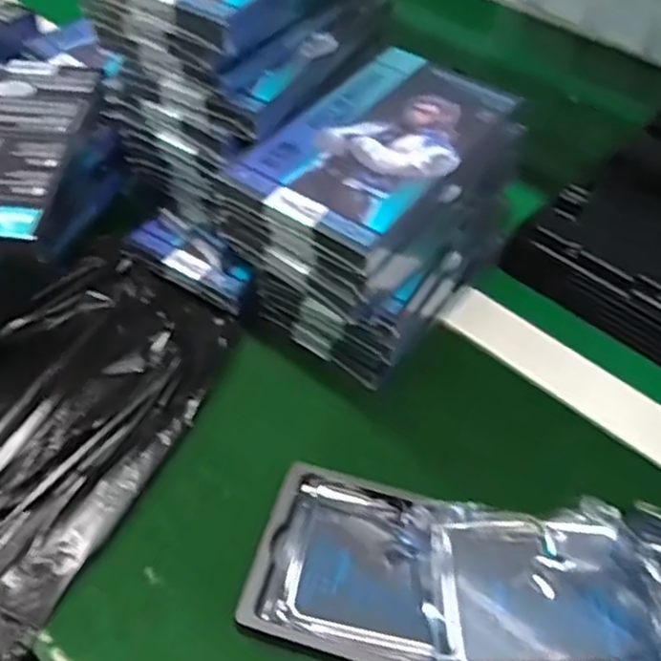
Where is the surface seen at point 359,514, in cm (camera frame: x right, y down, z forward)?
(1.6, 9.8, 37.7)

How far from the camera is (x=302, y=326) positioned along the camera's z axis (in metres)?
0.462

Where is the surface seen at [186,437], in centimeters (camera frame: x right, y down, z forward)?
(-8.3, 6.2, 41.0)

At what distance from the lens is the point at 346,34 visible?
1.439 ft

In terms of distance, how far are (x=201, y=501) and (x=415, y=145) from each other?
0.744ft

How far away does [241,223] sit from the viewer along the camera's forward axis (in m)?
0.390

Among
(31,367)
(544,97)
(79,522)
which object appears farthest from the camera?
(544,97)

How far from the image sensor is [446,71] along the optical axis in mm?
437

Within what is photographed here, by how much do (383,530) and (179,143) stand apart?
248 mm

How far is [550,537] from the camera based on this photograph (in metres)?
0.353

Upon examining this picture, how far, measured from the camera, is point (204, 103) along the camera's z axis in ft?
1.266

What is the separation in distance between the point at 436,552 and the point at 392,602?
1.28 inches

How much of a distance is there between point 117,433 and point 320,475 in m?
0.118

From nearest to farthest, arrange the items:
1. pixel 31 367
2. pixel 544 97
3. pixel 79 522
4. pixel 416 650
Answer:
1. pixel 416 650
2. pixel 79 522
3. pixel 31 367
4. pixel 544 97

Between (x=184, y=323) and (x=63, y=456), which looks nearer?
(x=63, y=456)

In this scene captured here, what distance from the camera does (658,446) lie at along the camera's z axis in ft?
1.431

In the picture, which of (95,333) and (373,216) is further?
(95,333)

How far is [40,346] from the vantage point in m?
0.443

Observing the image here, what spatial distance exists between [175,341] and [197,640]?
0.178 meters

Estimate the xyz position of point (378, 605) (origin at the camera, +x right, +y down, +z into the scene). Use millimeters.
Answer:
(23, 133, 343)

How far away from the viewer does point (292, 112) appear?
0.391 metres

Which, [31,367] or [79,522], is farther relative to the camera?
[31,367]

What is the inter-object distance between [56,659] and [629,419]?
0.352 m
